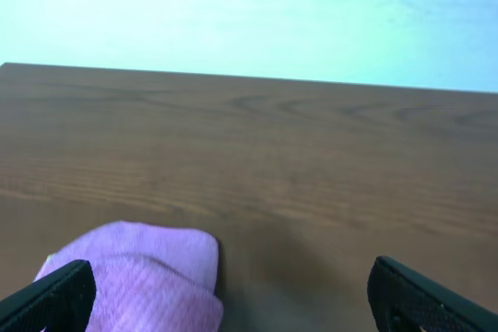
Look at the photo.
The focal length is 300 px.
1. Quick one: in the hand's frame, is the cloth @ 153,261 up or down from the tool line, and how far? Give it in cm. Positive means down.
12.3
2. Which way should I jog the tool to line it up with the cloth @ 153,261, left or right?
left
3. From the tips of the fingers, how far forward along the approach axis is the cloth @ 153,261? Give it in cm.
13.3
